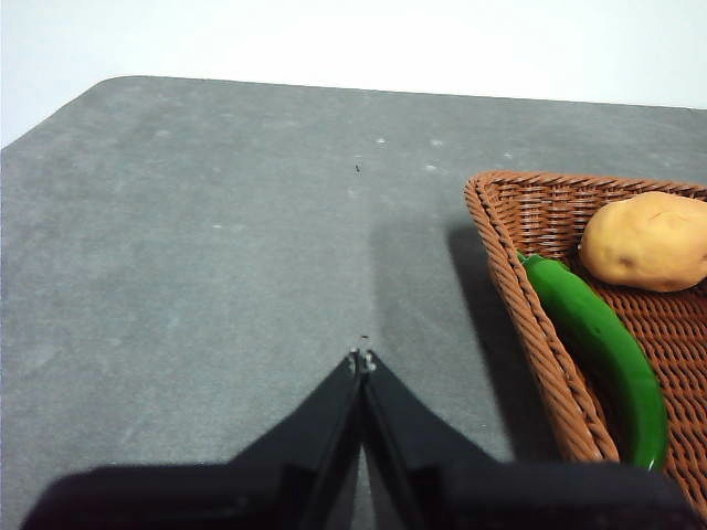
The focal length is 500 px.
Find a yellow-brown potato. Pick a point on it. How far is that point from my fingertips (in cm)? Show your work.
Where the fingertips would meet: at (365, 386), depth: about 12.3 cm
Yellow-brown potato: at (644, 242), depth: about 30.6 cm
Ahead = object depth - fingertip depth = 30.6 - 12.3 = 18.3 cm
Right of the fingertips: about 17.0 cm
Down from the fingertips: about -4.4 cm
Straight-line distance = sqrt(ahead^2 + right^2 + down^2) = sqrt(18.3^2 + 17.0^2 + (-4.4)^2) = 25.4 cm
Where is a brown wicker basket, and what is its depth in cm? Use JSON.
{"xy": [528, 212], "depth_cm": 36.9}
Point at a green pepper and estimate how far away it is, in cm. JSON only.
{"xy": [608, 352], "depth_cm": 25.2}
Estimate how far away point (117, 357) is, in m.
0.274
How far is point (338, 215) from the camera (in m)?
0.420
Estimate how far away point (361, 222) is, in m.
0.414
